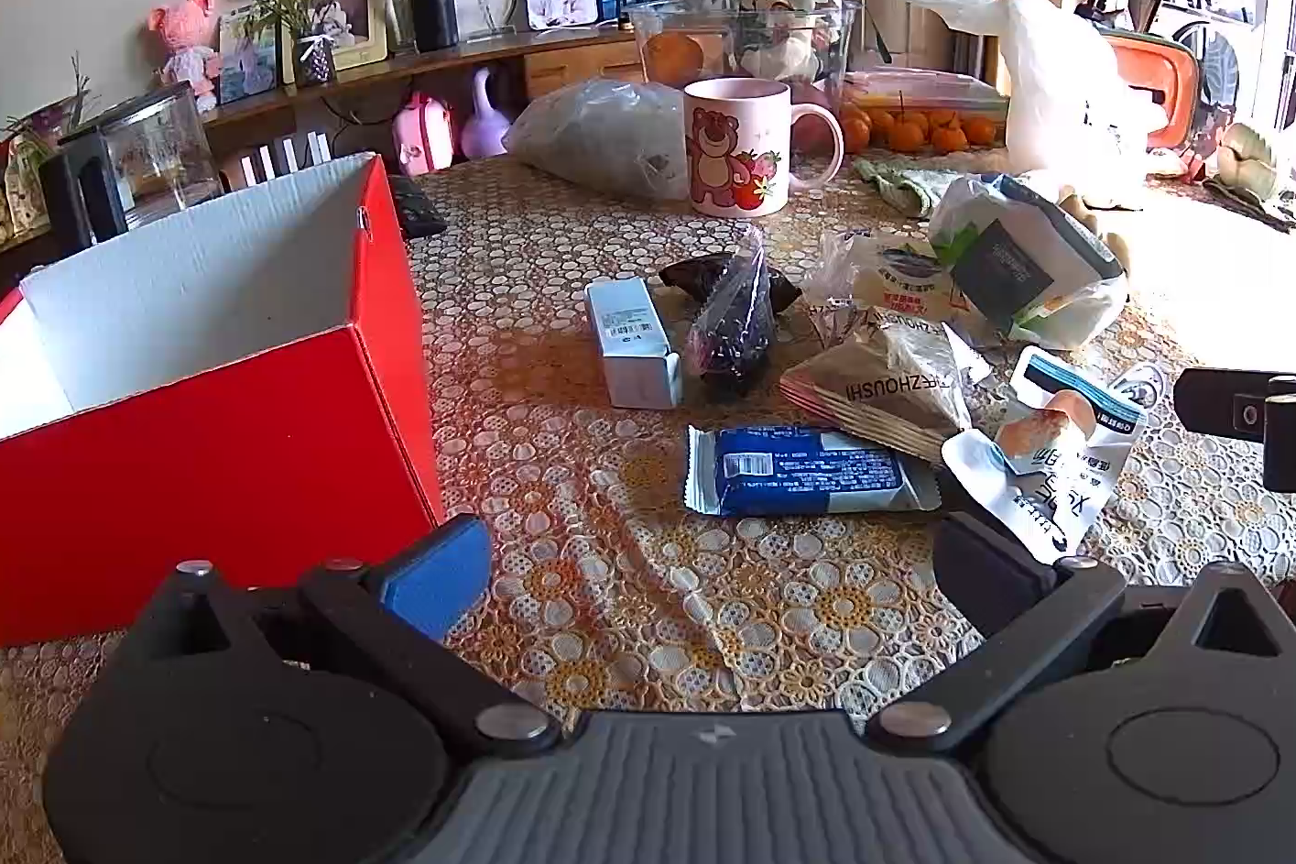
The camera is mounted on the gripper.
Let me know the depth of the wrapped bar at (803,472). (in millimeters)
263 mm.
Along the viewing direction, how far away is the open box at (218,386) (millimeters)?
171 mm.
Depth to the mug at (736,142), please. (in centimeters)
48.0 cm.
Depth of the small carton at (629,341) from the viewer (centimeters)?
31.7 cm.
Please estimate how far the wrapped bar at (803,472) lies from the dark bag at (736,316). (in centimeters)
8.3 cm.
